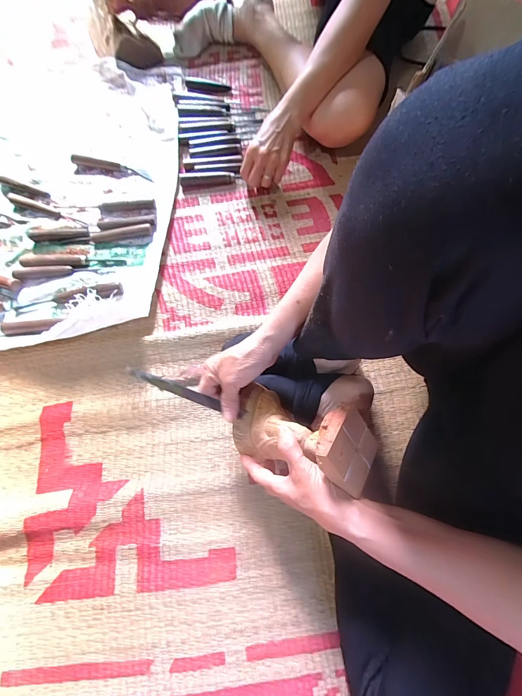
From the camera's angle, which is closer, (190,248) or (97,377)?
(97,377)

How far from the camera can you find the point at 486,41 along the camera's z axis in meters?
0.471

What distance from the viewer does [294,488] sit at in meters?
0.344

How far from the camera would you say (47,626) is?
43.3cm

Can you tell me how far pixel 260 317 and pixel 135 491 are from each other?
0.338 metres

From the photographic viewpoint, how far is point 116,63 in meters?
0.648

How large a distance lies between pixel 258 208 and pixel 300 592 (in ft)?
2.114

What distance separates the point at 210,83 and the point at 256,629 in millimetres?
1001

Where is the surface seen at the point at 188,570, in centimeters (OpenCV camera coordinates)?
(-10.4, 32.0, 45.4)

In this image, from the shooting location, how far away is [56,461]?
1.622 feet

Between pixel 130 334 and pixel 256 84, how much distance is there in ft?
2.018

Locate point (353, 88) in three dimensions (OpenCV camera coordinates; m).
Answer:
(0.156, -0.439, 0.535)

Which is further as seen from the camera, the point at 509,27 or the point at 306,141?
the point at 306,141

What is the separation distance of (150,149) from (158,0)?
304 millimetres

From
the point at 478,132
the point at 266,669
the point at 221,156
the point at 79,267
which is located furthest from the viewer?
the point at 221,156

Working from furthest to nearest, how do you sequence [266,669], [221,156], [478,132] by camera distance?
[221,156] → [266,669] → [478,132]

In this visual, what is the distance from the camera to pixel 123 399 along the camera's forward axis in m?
0.513

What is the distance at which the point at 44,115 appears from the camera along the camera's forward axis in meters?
0.645

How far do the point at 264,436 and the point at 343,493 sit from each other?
4.57 inches

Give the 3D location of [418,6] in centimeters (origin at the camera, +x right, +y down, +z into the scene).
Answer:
(32.1, -69.5, 64.4)

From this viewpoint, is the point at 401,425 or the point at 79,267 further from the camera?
the point at 79,267

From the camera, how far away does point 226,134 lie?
64.4 centimetres

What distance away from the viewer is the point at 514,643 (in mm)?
255
